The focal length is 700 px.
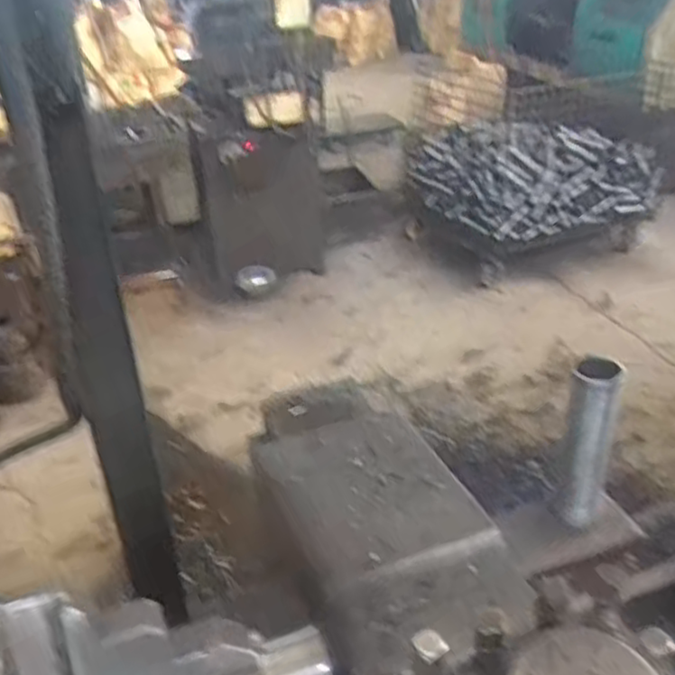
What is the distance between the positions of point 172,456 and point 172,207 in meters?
1.115

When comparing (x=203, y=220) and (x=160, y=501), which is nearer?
(x=160, y=501)

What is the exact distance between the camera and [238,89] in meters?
2.674

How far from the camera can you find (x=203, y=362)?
2.637 metres

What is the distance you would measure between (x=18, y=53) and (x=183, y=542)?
1389mm

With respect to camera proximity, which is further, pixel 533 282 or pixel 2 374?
pixel 533 282

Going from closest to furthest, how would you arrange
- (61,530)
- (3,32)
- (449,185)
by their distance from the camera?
(3,32) → (61,530) → (449,185)

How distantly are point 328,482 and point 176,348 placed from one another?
77.77 inches

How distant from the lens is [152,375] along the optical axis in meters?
2.540

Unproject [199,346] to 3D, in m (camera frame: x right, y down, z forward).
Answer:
(-0.525, 0.036, 2.651)

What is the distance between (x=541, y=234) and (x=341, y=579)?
239.1 cm

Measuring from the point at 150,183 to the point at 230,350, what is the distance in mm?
727

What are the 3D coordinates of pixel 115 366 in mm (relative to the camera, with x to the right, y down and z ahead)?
(-295, 39, 926)

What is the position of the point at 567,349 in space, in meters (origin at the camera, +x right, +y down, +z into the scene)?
(0.831, 0.044, 2.515)

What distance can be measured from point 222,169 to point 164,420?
1001 mm

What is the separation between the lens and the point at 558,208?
109.12 inches

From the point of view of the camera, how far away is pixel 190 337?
2.651 meters

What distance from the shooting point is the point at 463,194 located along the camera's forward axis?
2.844 meters

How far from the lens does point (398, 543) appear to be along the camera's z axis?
679 millimetres

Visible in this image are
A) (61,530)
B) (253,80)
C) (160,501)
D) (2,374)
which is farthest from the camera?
(253,80)

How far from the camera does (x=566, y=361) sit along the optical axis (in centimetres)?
242.9

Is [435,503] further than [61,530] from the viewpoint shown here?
No

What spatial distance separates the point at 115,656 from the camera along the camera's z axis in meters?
0.428
